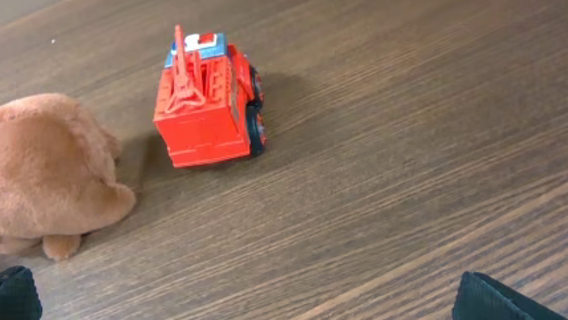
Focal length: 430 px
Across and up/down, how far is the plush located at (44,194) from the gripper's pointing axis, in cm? left: 11.5 cm; down: 6.1 cm
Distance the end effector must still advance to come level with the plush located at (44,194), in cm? 13.3 cm
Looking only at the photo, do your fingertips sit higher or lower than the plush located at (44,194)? lower
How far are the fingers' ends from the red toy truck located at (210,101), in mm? 160 mm
